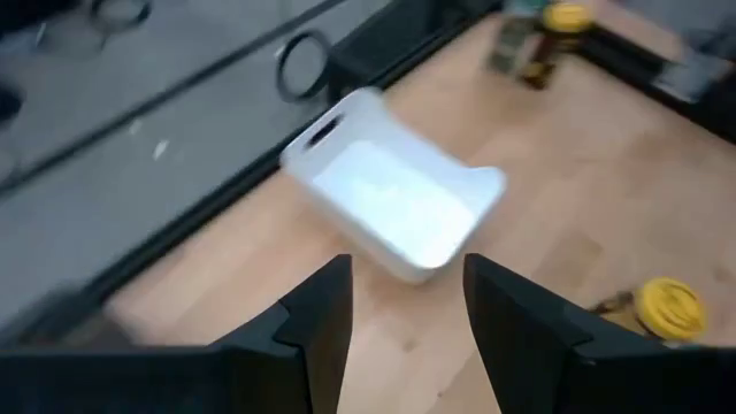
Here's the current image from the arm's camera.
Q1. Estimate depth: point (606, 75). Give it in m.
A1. 0.58 m.

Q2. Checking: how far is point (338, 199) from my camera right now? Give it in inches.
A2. 17 in.

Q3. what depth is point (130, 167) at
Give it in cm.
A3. 141 cm.

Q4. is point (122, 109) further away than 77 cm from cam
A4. Yes.

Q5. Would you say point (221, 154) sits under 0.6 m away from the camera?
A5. No.

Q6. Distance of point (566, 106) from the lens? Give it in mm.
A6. 542 mm.

